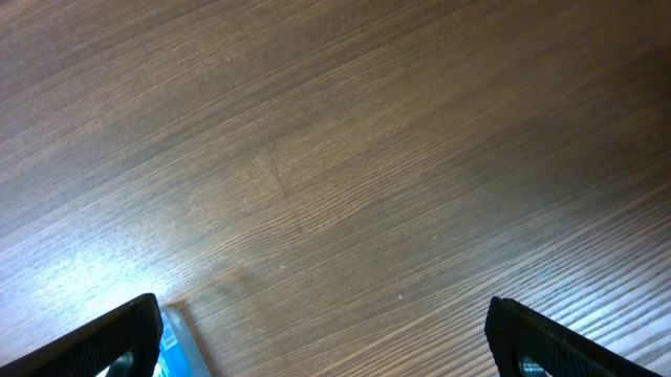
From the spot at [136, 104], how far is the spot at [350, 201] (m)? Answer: 0.249
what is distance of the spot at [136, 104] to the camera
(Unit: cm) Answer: 35.9
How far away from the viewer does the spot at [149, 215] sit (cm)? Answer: 34.8
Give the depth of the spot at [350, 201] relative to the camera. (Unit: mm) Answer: 340
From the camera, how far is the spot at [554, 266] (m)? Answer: 0.327
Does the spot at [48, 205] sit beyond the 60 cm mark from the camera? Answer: no
